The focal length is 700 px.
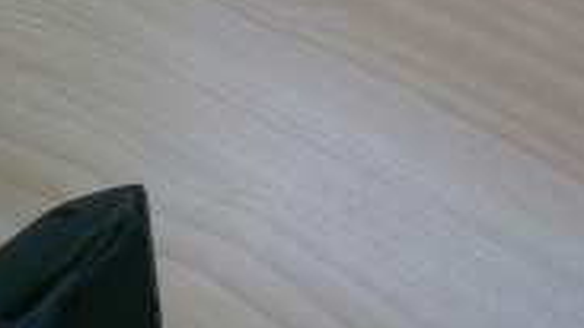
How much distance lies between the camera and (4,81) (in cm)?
29.5

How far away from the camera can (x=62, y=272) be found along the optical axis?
0.074m

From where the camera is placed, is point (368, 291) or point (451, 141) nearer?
point (368, 291)

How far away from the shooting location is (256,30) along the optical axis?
0.964 feet

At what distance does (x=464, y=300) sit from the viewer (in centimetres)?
21.1

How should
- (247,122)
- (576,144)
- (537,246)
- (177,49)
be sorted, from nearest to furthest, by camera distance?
(537,246) → (576,144) → (247,122) → (177,49)

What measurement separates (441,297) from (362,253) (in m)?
0.030

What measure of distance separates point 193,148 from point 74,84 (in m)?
0.061

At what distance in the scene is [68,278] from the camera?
7.4cm

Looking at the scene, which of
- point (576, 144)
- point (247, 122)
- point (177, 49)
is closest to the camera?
point (576, 144)

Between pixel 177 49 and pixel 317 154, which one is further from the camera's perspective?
pixel 177 49

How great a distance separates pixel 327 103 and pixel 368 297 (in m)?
0.082

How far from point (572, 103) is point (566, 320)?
88 mm

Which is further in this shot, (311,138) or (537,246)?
(311,138)

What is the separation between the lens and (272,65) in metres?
0.280

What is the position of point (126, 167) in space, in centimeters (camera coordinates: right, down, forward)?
(-5.7, 0.1, 26.1)

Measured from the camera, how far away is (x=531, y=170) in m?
0.234

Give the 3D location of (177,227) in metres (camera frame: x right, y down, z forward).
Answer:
(-0.037, 0.021, 0.242)

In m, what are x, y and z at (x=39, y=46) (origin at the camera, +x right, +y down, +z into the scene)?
(-0.101, -0.048, 0.304)

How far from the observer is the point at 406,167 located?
0.243 meters

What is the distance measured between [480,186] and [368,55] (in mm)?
75

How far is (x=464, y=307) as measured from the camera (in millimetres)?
209

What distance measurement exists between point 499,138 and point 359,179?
5.4 centimetres
